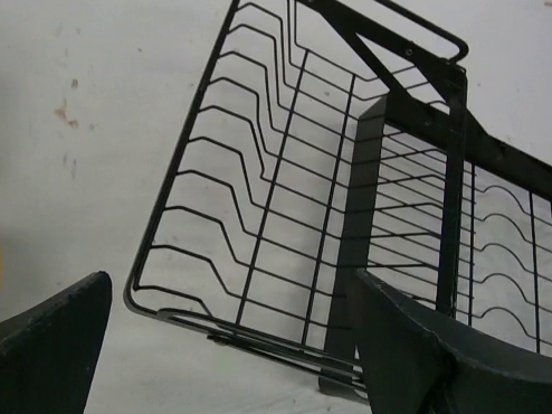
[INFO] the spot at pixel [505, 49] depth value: 0.64 metres
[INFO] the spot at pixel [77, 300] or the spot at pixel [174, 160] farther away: The spot at pixel [174, 160]
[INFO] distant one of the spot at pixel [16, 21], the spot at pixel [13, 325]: The spot at pixel [16, 21]
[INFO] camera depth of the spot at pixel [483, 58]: 0.61 metres
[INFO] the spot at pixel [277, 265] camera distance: 0.39 metres
